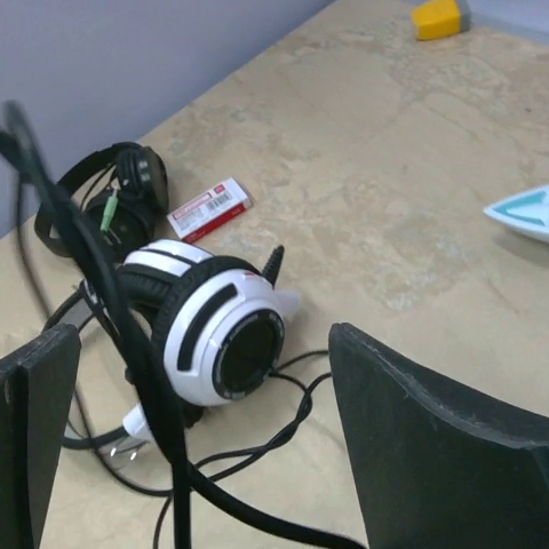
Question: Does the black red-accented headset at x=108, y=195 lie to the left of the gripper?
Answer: Yes.

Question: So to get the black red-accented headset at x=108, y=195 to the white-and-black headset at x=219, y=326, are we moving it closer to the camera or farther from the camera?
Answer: Closer.

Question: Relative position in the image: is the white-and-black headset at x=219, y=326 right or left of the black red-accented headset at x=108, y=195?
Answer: Right.

